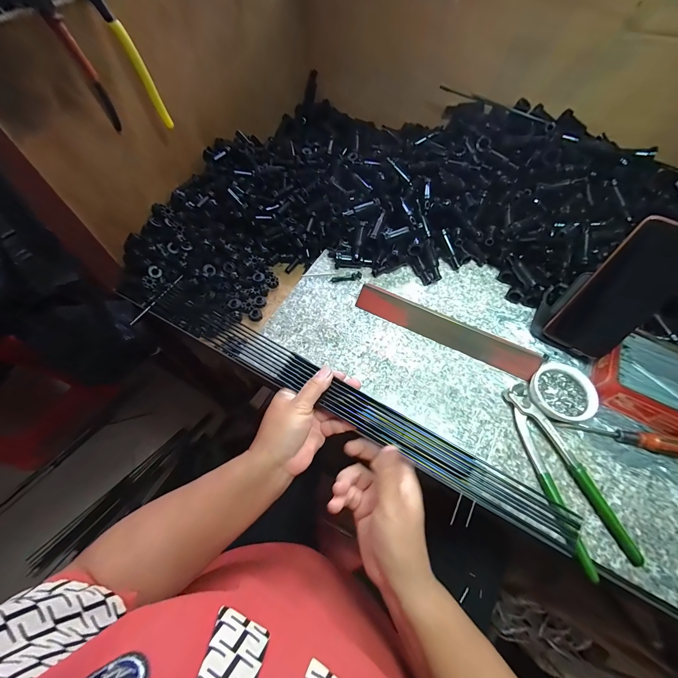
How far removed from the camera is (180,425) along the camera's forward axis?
1.16m

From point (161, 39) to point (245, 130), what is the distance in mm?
207

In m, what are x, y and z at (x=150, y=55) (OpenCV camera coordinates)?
(-0.236, -0.355, 0.377)

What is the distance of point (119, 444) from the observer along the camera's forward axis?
1.14 meters

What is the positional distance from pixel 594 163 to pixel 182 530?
0.74 meters

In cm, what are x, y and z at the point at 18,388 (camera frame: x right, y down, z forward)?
(-108.6, 16.8, 102.0)

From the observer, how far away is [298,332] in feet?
1.43

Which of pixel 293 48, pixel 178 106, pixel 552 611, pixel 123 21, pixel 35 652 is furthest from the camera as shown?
pixel 552 611

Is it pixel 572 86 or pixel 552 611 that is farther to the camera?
pixel 552 611

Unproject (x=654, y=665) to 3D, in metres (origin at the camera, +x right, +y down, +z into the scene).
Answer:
(0.579, 0.598, 0.552)

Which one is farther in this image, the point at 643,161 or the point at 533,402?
the point at 643,161

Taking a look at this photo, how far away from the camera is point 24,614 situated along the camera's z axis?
20.1cm

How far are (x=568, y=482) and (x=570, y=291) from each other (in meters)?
0.23

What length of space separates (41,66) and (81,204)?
0.443 feet

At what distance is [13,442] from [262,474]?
141.1 centimetres

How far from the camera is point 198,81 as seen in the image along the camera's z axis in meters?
0.46

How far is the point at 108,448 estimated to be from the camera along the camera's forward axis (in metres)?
1.13

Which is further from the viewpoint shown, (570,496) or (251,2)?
(251,2)

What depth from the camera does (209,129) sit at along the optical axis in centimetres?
51.9

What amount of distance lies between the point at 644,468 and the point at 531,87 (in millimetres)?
595

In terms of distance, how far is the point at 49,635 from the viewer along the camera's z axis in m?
0.20

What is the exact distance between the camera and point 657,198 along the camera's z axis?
0.48m

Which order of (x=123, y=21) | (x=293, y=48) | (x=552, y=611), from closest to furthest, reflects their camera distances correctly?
(x=123, y=21) → (x=293, y=48) → (x=552, y=611)
